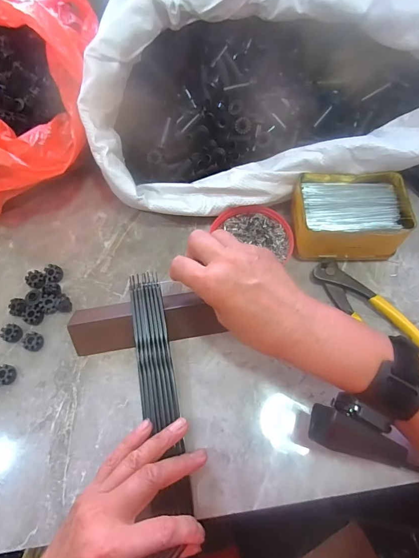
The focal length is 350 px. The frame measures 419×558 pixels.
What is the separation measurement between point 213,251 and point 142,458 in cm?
17.8

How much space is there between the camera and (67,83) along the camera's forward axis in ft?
1.33

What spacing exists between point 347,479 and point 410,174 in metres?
0.36

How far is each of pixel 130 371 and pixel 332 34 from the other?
0.42 m

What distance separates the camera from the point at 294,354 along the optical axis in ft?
0.88

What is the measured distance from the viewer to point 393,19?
31.0cm

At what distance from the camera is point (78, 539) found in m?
0.23

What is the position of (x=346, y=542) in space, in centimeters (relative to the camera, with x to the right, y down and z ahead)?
(16.4, 31.5, 41.4)

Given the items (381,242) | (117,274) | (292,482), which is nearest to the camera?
(292,482)

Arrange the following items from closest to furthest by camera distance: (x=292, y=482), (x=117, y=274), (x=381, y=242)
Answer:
(x=292, y=482)
(x=381, y=242)
(x=117, y=274)

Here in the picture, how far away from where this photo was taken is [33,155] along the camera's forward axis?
0.36 m

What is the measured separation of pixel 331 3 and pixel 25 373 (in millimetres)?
471

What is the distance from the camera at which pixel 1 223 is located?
1.413ft

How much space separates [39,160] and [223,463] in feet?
1.17

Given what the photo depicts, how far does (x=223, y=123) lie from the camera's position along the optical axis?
40.0 cm

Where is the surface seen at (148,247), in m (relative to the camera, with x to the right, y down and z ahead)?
(-0.071, -0.038, 0.406)

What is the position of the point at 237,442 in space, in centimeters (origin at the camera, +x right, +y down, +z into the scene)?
(2.5, 15.0, 31.6)

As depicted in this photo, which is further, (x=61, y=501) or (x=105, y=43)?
(x=105, y=43)

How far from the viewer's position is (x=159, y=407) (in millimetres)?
313

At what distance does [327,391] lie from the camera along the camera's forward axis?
33.0 centimetres

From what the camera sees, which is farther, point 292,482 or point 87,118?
point 87,118

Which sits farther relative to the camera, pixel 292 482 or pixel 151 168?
pixel 151 168

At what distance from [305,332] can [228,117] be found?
269mm
